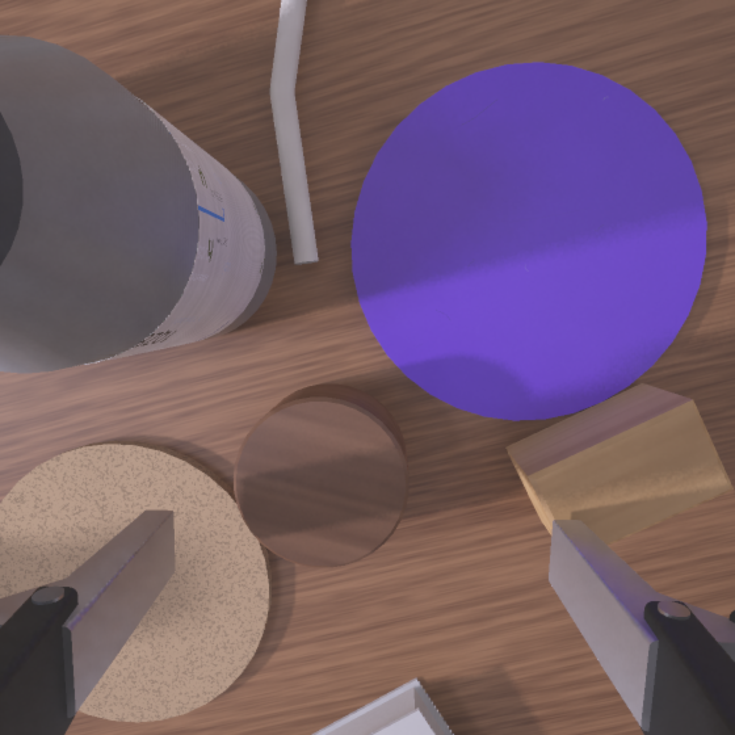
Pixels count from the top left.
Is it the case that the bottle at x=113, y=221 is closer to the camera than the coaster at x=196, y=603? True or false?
true
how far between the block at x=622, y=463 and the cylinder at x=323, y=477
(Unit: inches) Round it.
They're about 3 inches apart.
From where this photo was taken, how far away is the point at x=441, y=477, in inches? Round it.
The camera is 6 inches from the point at x=441, y=477.
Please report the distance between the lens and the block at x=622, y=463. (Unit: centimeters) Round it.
Depth: 13 centimeters.
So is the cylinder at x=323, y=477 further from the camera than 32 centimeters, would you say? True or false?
false
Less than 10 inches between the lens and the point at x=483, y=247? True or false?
true
